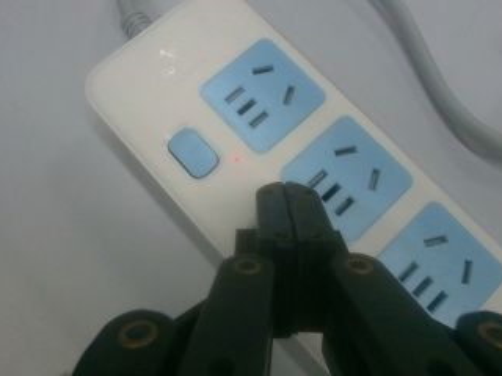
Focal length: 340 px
Q1. Tell me the width of the blue switch at (192, 154) in the real world.
A1. roughly 0.011 m

Q2. Looking at this picture, how long is the blue switch at (192, 154)?
A2. roughly 0.018 m

Q3. distance from the blue switch at (192, 154) to the power strip at (298, 171)?
A3. roughly 0.037 m

